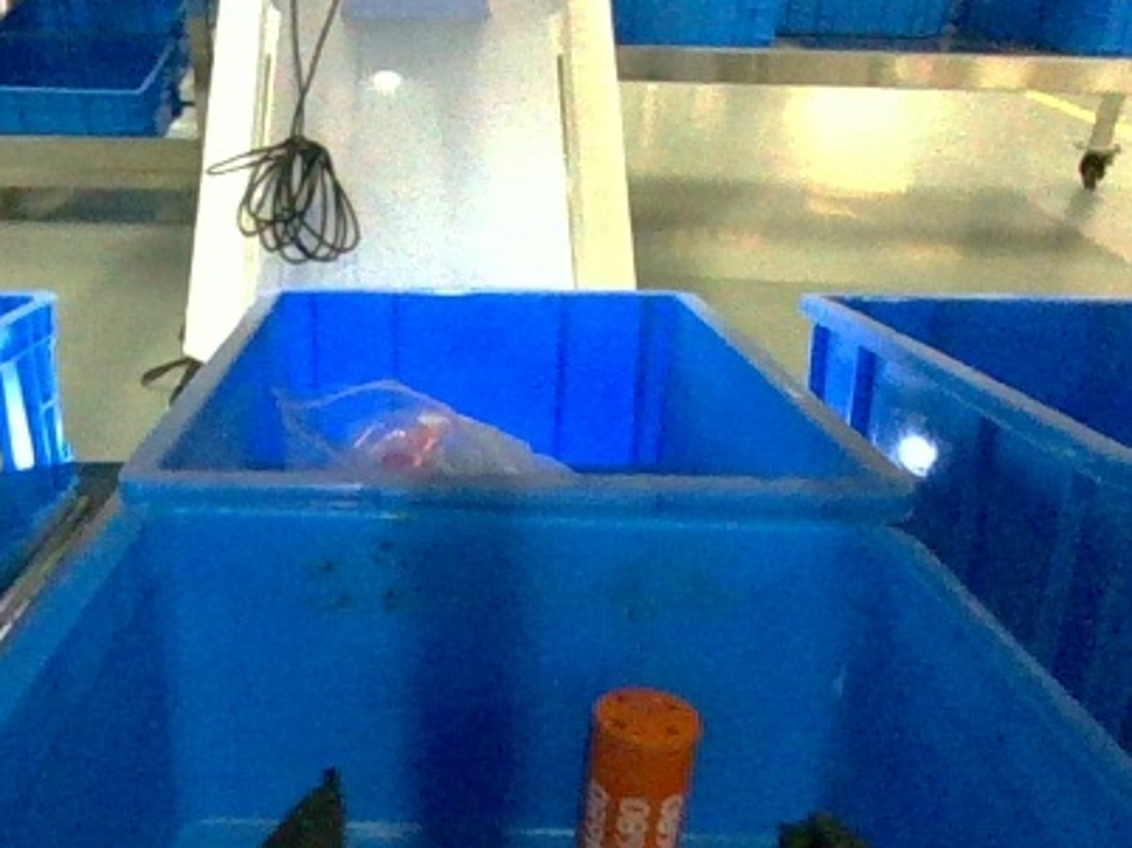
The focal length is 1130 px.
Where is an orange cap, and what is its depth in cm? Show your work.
Pixel: (643, 728)
Opposite edges: (586, 783), (685, 802)
Apparent size = √((685 - 586)² + (802 - 783)²) = 101 px
Real size ≈ 4.1 cm
Depth = focal length × real size / apparent size = 1130 × 4.1 / 101 = 45.9 cm
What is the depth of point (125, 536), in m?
0.45
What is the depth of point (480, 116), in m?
1.18
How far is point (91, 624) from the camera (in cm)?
39.2
